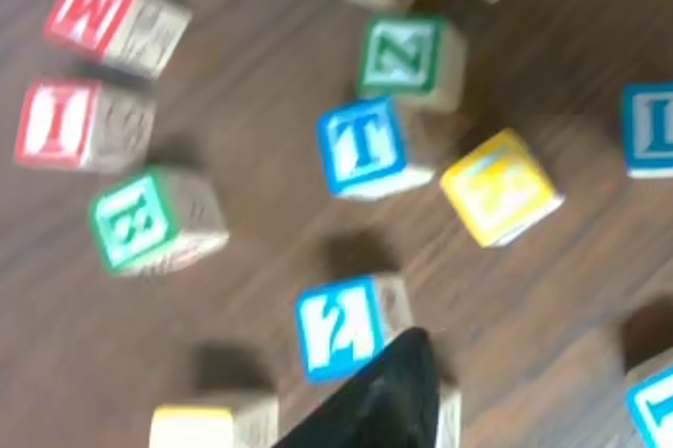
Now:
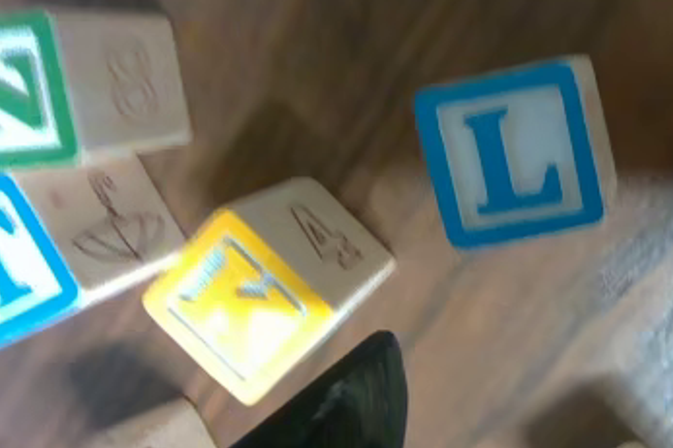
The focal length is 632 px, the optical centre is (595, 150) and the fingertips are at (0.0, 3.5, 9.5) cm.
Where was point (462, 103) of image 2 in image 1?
[647, 94]
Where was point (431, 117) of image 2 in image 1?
[630, 99]
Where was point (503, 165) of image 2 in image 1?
[662, 128]
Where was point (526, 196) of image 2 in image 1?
[672, 145]
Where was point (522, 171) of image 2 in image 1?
[672, 132]
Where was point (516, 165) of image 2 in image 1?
[669, 128]
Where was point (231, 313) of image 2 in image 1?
[494, 187]
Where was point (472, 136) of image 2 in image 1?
[648, 111]
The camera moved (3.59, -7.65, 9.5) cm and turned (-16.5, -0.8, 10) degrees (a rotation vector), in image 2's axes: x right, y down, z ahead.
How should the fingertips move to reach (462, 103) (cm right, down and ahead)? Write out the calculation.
Match in image 1: (647, 94)
Lens distortion: small
Corrected for the turn = (647, 94) rotated by (16.5, 0.8, -10) degrees = (632, -109)
Shift in y = -109 − 103 = -212 px
Pixels from centre = -109 − 150 = -259 px
Depth = (focal length × move down − pixels from centre × move ahead) / shift = (632 × (-7.65) − (-259) × 9.5) / (-212) = (-4834.8 − (-2460.5)) / (-212) = -2374.3 / (-212) = 11.2 cm
Right of the camera = (x − centre x) × depth / focal length = (462 − 595) × 11.2 / 632 = -2.4 cm
Down from the camera = (y − centre y) × depth / focal length = (103 − 150) × 11.2 / 632 = -0.8 cm
From the fingertips = (right, down, depth) − fingertips = (-2.4, -0.8, 11.2) − (0.0, 3.5, 9.5) = (-2.4, -4.3, 1.7) cm
If I closed now, would that point be between the fingertips? no
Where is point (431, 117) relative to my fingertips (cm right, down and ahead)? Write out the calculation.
Match in image 1: (630, 99)
Lens distortion: small
Corrected for the turn = (630, 99) rotated by (16.5, 0.8, -10) degrees = (615, -100)
Shift in y = -100 − 117 = -217 px
Pixels from centre = -100 − 150 = -250 px
Depth = (focal length × move down − pixels from centre × move ahead) / shift = (632 × (-7.65) − (-250) × 9.5) / (-217) = (-4834.8 − (-2375)) / (-217) = -2459.8 / (-217) = 11.3 cm
Right of the camera = (x − centre x) × depth / focal length = (431 − 595) × 11.3 / 632 = -2.9 cm
Down from the camera = (y − centre y) × depth / focal length = (117 − 150) × 11.3 / 632 = -0.6 cm
From the fingertips = (right, down, depth) − fingertips = (-2.9, -0.6, 11.3) − (0.0, 3.5, 9.5) = (-2.9, -4.1, 1.8) cm
If I closed now, would that point be between the fingertips? no
